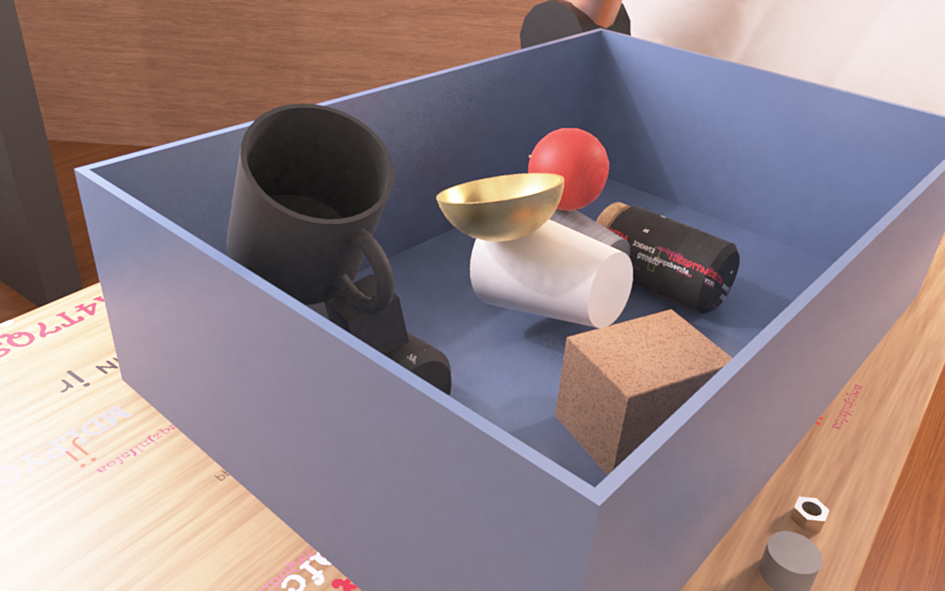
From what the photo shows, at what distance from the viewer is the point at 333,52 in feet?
10.141

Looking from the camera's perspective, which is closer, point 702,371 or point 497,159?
point 702,371

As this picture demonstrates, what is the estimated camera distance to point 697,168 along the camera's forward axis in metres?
0.872

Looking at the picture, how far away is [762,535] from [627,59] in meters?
0.561

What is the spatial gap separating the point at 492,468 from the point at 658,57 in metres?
0.652

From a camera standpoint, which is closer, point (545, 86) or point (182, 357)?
point (182, 357)

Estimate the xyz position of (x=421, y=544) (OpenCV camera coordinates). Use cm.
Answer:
(-2.5, 12.1, 38.6)

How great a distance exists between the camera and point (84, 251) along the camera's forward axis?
256.9 centimetres

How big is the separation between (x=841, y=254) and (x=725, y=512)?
0.432 meters

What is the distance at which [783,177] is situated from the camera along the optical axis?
2.661ft

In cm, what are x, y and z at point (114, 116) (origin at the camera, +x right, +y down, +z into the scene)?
(-146.5, -73.3, 324.9)

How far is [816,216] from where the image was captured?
80.3 centimetres

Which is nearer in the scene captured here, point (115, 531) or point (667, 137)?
point (115, 531)

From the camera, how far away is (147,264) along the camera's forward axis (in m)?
0.482

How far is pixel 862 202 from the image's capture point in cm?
76.8

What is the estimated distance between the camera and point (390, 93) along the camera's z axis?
678 mm

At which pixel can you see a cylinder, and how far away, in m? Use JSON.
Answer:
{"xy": [790, 562], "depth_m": 0.460}

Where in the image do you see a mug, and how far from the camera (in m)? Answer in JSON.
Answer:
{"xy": [314, 183], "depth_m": 0.510}

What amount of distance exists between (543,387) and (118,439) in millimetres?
305
